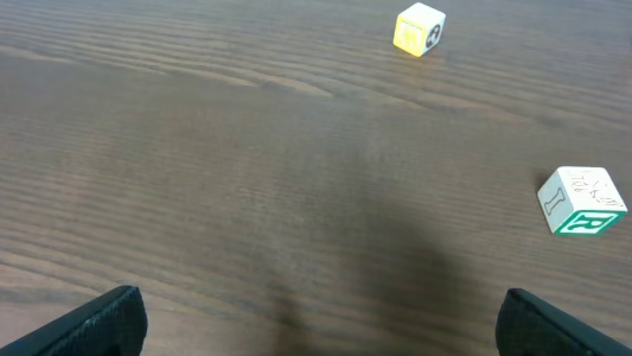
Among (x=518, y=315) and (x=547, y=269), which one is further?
(x=547, y=269)

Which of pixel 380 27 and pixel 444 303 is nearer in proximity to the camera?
pixel 444 303

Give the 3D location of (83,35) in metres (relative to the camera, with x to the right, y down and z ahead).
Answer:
(-0.213, -0.131, 0.349)

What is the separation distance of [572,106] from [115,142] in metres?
0.35

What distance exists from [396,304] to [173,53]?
10.78 inches

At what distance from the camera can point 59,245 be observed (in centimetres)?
22.5

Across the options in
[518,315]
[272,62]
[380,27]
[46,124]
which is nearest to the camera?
[518,315]

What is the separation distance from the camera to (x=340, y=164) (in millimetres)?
265

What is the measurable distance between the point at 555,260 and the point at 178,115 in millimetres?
271

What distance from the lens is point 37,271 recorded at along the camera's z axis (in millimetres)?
215

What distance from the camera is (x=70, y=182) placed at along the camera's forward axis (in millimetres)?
251

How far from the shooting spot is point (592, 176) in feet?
0.74

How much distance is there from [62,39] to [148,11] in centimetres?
8.2

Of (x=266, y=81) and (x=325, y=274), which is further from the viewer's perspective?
(x=266, y=81)

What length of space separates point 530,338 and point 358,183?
0.18 meters

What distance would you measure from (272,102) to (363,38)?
118mm

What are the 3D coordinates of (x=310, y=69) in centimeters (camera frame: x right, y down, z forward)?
(-0.5, -9.2, 32.6)

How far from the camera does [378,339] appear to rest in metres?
0.20

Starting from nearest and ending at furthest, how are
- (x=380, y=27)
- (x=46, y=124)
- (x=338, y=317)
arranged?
1. (x=338, y=317)
2. (x=46, y=124)
3. (x=380, y=27)

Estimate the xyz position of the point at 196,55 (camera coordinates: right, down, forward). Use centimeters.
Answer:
(-10.5, -10.7, 33.5)

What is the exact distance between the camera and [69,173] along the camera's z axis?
0.837 ft

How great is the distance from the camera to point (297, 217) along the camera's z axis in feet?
0.79

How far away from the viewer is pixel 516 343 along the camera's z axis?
0.09m
